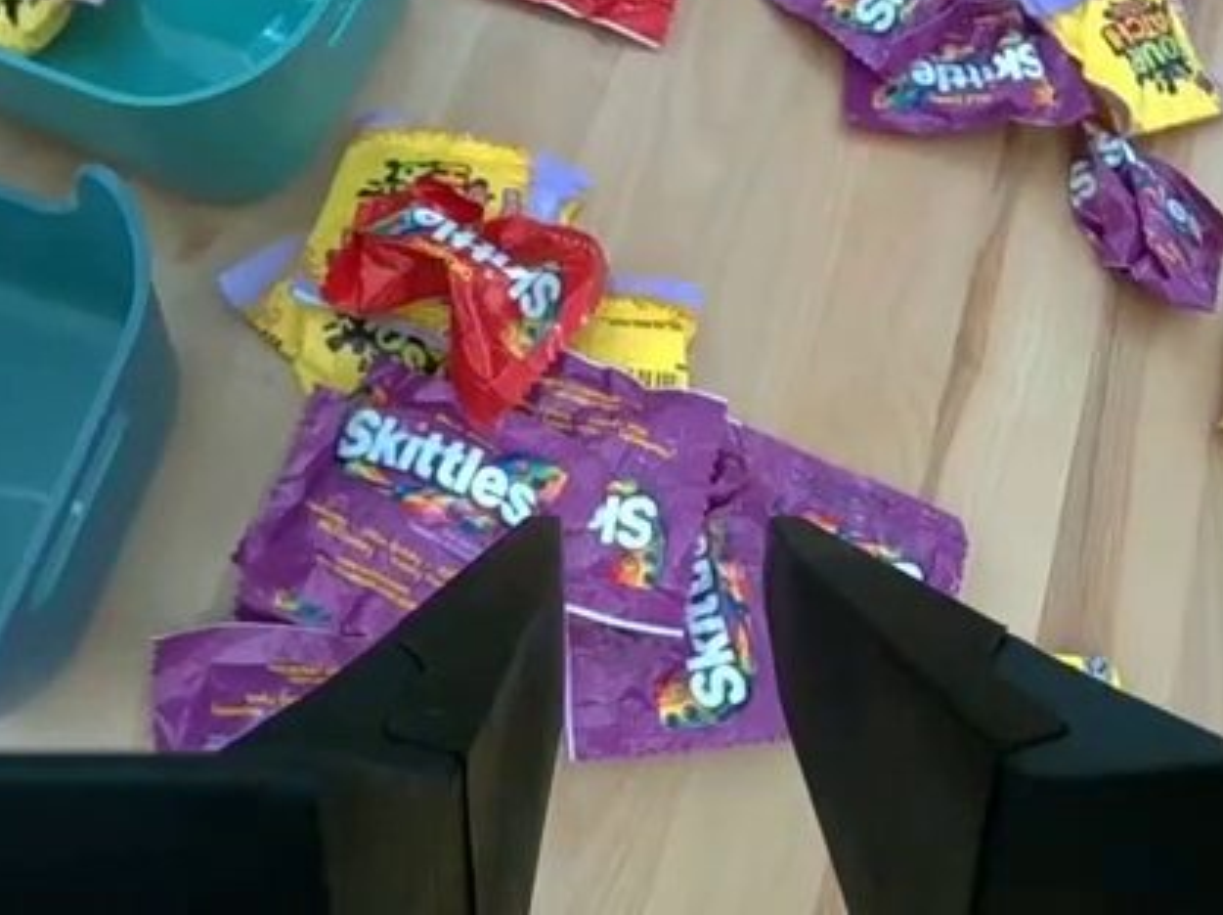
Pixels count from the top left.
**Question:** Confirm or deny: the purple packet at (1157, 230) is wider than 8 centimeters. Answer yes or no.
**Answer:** no

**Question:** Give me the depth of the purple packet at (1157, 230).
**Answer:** 12.7 inches

